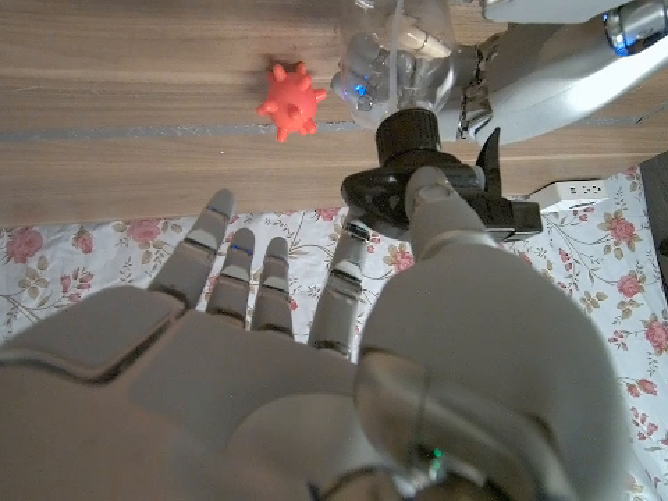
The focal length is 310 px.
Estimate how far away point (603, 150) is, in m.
0.593
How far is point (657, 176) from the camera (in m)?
1.521
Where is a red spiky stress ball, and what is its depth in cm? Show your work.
Location: (290, 98)
Endpoints: (265, 95), (317, 108)
Size in the image = sqrt((317 - 265)^2 + (108 - 95)^2) = 54 px
Actual size ≈ 5.1 cm
Depth = focal length * actual size / size in the image = 310 * 5.1 / 54 = 29.3 cm
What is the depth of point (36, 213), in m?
0.517
